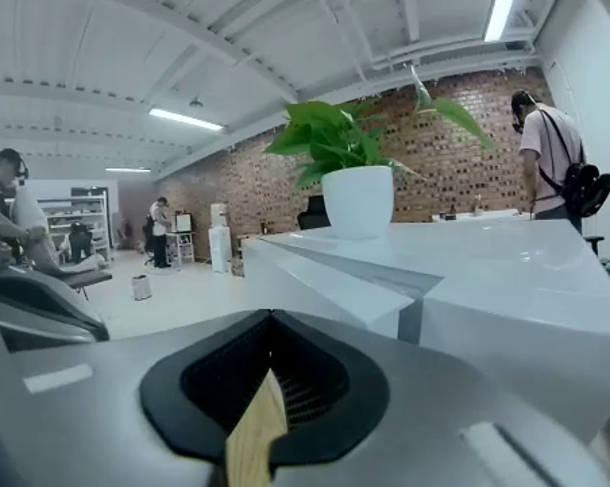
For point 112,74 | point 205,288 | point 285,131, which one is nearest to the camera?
point 285,131

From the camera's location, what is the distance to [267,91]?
2.526 metres

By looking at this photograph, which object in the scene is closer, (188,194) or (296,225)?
(296,225)

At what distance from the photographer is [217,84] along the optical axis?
6.985ft

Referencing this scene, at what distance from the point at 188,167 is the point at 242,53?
3.397m

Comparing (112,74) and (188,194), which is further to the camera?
(188,194)

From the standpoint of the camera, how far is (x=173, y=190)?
183.22 inches

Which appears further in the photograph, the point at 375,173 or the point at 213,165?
the point at 213,165

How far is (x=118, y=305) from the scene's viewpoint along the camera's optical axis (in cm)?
199.7

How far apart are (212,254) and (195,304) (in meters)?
1.416

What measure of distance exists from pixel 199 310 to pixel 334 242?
2382 millimetres

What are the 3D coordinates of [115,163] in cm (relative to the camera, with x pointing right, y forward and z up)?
(-452.4, 340.6, 180.7)

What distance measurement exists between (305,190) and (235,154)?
5.439 ft

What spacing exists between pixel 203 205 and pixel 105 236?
8.400 feet

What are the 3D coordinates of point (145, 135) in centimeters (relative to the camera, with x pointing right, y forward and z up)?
(-320.1, 299.5, 213.0)

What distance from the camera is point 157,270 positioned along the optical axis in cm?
358.8

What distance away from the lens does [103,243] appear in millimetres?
3422

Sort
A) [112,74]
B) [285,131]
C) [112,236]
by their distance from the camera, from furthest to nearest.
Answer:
[112,236], [112,74], [285,131]

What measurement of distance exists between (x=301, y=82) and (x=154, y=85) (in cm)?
210.5

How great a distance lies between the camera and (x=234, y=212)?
3660 mm

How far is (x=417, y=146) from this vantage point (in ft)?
7.075

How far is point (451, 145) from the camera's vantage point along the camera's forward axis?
6.500 ft

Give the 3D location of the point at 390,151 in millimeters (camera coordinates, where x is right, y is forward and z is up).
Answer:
(1084, 2309, 1093)
